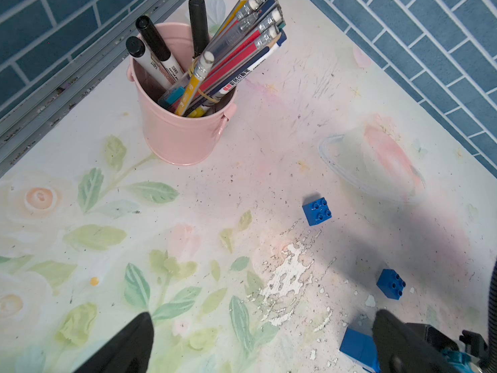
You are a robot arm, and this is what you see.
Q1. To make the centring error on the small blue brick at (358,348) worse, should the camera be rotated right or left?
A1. Left

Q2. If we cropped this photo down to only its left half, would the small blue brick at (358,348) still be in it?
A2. No

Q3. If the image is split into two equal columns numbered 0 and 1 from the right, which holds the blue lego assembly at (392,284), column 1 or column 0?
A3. Column 0

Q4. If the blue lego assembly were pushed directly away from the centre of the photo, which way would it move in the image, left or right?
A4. Right

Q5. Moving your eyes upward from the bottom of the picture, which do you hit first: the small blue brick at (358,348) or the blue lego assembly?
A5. The small blue brick

